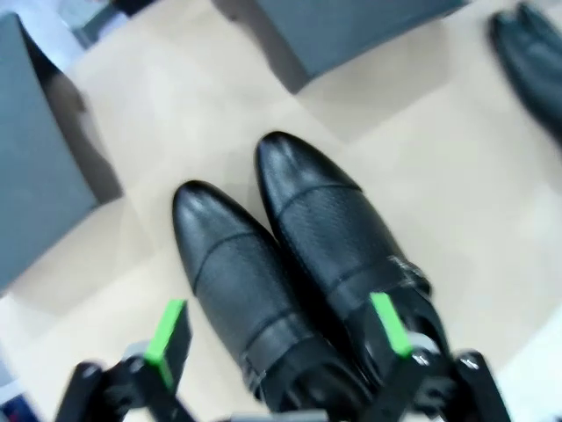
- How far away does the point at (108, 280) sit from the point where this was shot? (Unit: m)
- Roughly 0.284m
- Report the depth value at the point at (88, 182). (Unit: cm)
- Roughly 22.8cm
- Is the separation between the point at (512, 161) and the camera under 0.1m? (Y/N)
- N
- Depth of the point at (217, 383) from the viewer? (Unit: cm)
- Roughly 27.8cm
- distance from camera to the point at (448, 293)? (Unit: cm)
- Roughly 28.2cm
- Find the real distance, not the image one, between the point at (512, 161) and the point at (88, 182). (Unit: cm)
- Roughly 42.5cm
